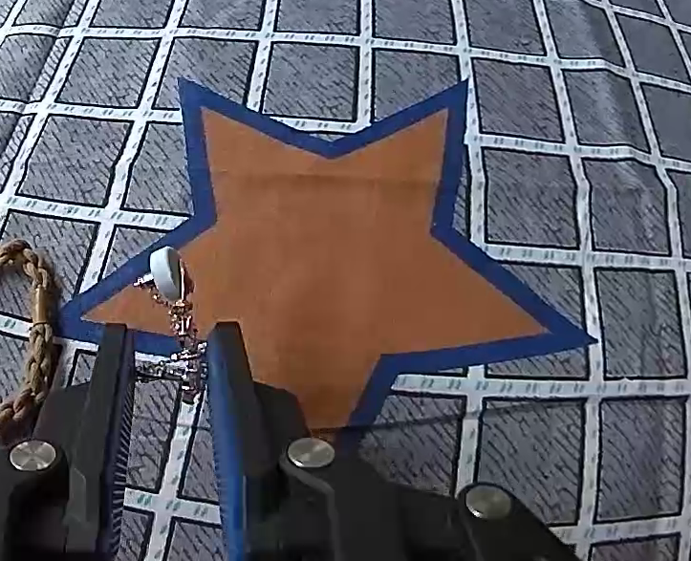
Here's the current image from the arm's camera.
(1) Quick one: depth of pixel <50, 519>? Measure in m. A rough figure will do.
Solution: 0.07 m.
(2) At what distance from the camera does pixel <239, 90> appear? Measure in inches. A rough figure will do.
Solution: 8 in.
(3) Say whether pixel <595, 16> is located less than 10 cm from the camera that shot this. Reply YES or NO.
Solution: NO.
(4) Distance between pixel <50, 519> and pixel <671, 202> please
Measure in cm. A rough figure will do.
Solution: 22 cm.
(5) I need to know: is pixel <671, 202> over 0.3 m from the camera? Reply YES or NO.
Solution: NO.
